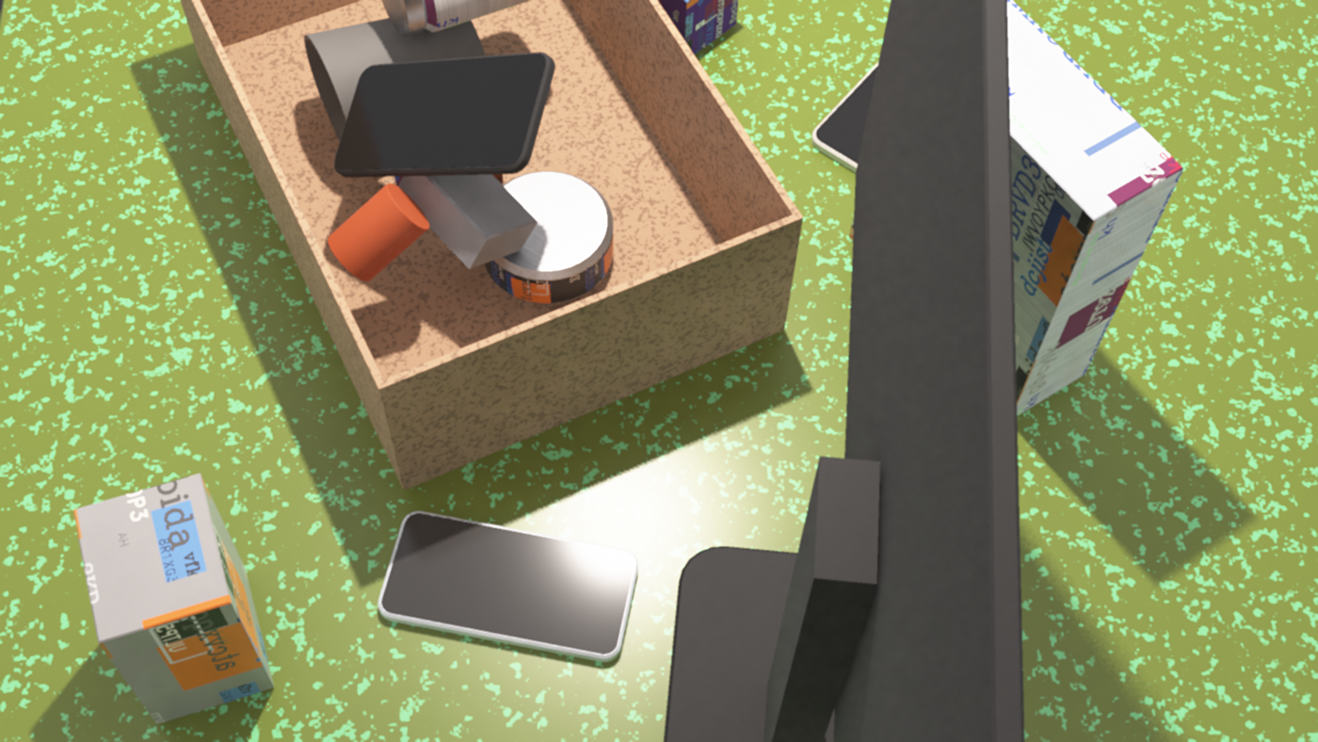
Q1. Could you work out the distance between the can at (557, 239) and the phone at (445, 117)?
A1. 4.3 inches

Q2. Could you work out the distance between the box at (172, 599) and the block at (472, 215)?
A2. 11.6 inches

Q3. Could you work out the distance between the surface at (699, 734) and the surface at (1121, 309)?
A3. 15.7 inches

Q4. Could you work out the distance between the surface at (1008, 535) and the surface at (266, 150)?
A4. 25.3 inches

